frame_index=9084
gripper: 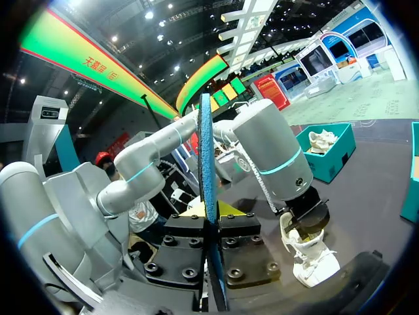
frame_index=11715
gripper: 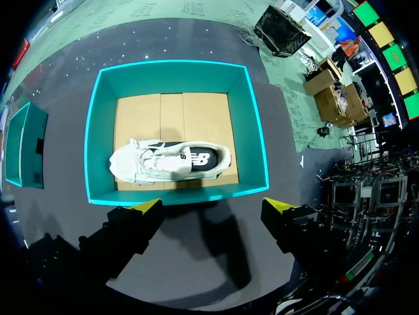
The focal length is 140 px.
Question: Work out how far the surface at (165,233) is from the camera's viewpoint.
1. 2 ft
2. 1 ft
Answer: 2. 1 ft

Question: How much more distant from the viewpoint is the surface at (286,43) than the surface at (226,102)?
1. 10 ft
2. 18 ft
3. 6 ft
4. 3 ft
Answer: 4. 3 ft

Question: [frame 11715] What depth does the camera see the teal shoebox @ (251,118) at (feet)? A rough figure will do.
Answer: 1 ft

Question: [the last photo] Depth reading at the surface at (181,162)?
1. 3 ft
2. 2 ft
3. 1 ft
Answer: 3. 1 ft

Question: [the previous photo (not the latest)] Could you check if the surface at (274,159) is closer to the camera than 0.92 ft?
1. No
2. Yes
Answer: 2. Yes

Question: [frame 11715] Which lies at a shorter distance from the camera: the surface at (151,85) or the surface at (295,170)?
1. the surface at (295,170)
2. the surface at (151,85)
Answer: 2. the surface at (151,85)

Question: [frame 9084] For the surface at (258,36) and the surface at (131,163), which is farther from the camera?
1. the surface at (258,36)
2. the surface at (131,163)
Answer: 1. the surface at (258,36)

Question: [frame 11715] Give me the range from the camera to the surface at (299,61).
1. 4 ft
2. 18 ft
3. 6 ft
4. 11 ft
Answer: 3. 6 ft

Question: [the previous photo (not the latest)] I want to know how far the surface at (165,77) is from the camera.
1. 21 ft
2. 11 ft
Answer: 1. 21 ft

